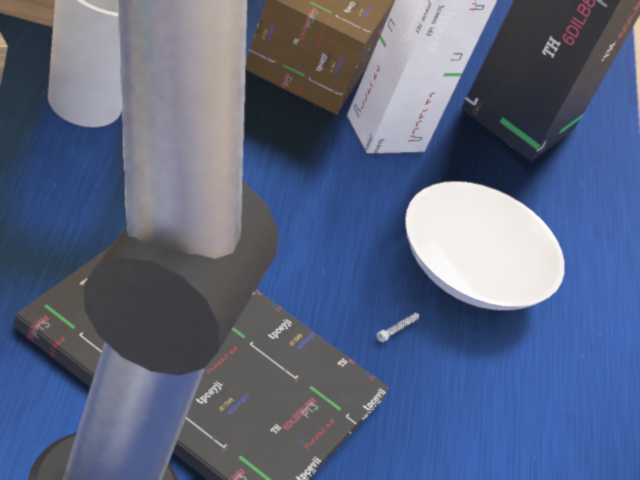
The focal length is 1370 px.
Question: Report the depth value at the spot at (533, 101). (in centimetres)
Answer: 95.0

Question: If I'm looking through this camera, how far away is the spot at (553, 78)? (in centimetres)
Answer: 93.2

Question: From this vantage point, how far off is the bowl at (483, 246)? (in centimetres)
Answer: 88.7

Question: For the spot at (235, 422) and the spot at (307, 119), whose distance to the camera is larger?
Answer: spot at (307, 119)

